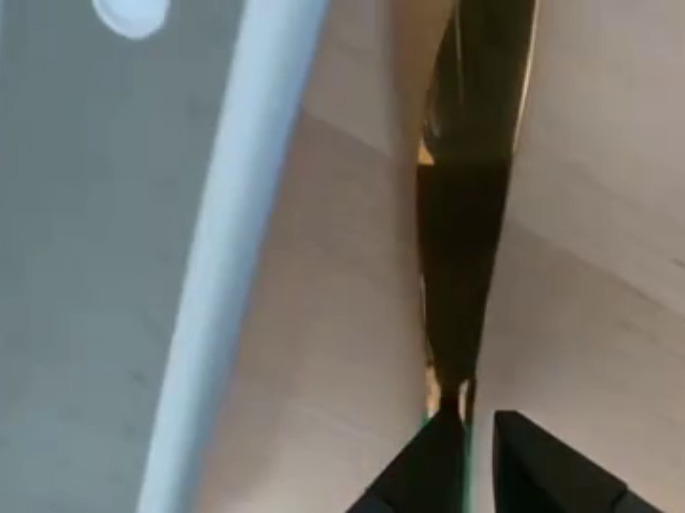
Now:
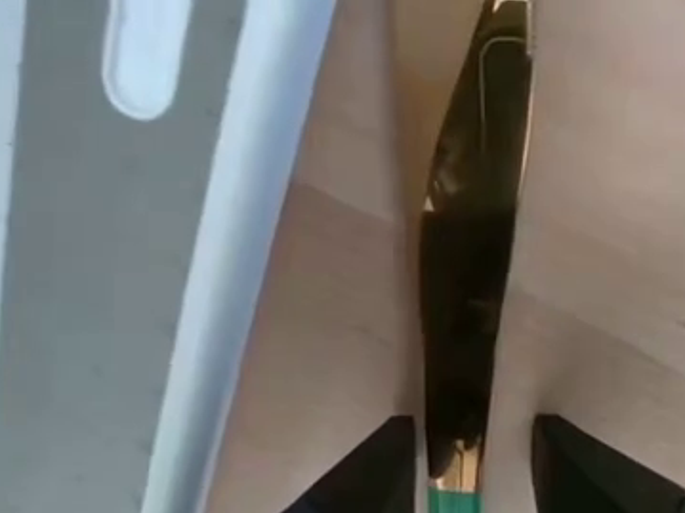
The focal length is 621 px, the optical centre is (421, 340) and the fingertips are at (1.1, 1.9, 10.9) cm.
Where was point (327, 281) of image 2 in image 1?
[329, 211]
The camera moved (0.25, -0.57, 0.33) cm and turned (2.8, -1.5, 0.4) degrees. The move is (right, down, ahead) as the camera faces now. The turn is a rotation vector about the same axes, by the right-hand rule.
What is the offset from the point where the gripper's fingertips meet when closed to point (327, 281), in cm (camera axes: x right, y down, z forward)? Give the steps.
In image 1: (329, 211)
Lens distortion: small
Corrected for the turn = (329, 211) rotated by (-2.8, 1.5, -0.4) degrees = (346, 243)
Shift in y = 243 - 281 = -38 px
Pixels from centre = 243 - 340 = -97 px
Depth = (focal length · move down - pixels from centre · move ahead) / shift = (621 · (-0.57) - (-97) · 0.33) / (-38) = (-353.97 - (-32.01)) / (-38) = -321.96 / (-38) = 8.5 cm
Right of the camera = (x - centre x) · depth / focal length = (327 - 421) · 8.5 / 621 = -1.3 cm
Down from the camera = (y - centre y) · depth / focal length = (281 - 340) · 8.5 / 621 = -0.8 cm
From the fingertips = (right, down, depth) - fingertips = (-1.3, -0.8, 8.5) - (1.1, 1.9, 10.9) = (-2.4, -2.7, -2.4) cm
If I closed now, would that point be between the fingertips? no
